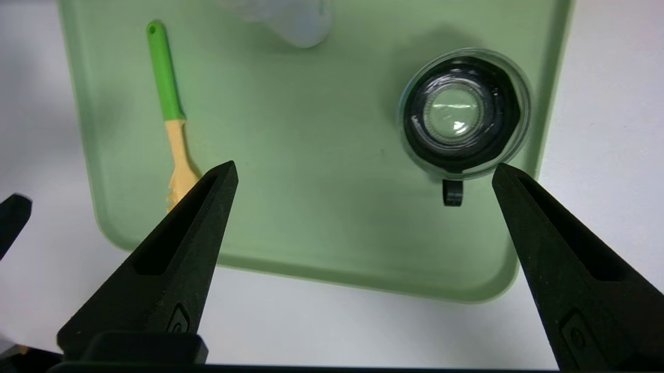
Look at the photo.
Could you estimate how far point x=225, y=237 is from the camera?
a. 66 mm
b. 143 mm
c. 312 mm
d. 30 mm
c.
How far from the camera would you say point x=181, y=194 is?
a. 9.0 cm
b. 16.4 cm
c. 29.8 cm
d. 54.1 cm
c.
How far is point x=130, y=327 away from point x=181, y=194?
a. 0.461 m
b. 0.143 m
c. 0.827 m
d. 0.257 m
d.
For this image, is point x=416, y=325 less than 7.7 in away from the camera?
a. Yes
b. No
b.
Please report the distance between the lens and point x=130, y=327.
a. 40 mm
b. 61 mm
b.
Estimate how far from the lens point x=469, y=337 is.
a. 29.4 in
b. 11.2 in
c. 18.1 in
b.
